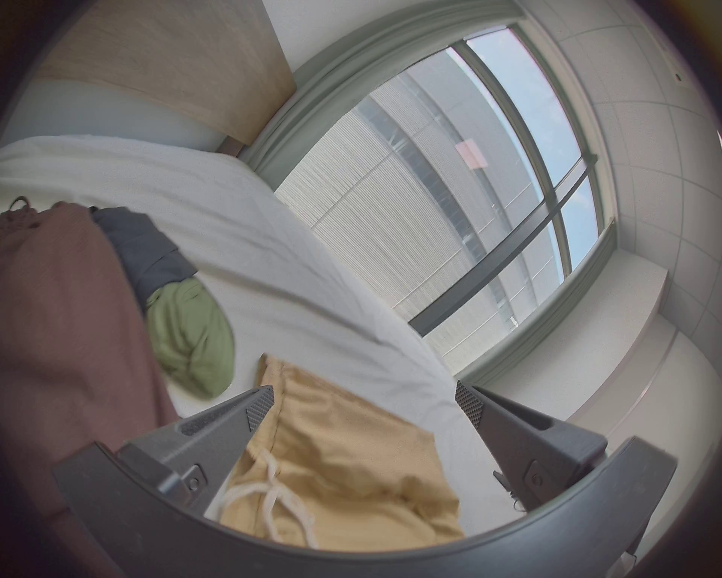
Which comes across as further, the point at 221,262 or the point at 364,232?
the point at 364,232

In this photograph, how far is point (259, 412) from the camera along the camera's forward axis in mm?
76

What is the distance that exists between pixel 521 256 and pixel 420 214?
917 mm

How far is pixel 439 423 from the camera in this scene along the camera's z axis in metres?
0.53

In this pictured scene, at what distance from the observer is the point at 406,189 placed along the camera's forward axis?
1.07 metres

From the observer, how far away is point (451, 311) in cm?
132.7

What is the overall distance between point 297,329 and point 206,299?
184 millimetres

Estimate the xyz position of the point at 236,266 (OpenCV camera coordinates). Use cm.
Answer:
(-22.7, -4.2, 31.7)

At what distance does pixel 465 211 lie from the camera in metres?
1.16

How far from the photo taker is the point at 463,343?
1.51 metres

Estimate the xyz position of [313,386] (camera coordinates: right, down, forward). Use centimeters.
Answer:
(-6.7, 13.9, 25.5)

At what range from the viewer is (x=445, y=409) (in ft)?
2.19

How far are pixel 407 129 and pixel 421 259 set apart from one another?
83.2 cm

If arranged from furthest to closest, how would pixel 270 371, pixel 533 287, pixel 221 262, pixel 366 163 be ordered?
pixel 533 287
pixel 366 163
pixel 221 262
pixel 270 371

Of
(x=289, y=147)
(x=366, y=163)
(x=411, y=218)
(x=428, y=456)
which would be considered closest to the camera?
(x=428, y=456)

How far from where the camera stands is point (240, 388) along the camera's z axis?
0.19 metres

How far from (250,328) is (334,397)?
159 mm

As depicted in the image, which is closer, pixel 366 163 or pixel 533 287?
pixel 366 163

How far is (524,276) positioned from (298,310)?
5.774 ft

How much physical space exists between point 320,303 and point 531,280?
71.18 inches

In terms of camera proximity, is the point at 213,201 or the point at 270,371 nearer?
the point at 270,371

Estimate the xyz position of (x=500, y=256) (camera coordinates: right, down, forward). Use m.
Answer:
(1.036, -0.238, 1.238)

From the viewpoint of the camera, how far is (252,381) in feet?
0.69
